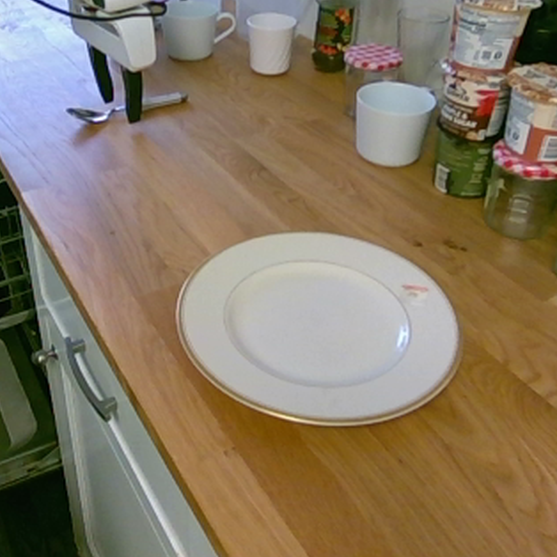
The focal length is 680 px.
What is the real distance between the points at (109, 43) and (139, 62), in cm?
6.9
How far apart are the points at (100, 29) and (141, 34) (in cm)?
9.1
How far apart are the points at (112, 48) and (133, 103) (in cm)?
8.4
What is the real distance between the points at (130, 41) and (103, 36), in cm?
8.1
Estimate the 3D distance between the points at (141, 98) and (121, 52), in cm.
8.7
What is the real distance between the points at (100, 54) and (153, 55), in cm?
14.6
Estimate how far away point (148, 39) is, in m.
0.872
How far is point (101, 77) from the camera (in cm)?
101.6
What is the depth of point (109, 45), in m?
0.920
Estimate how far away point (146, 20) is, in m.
0.864
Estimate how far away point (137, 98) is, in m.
0.956
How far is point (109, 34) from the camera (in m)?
0.906
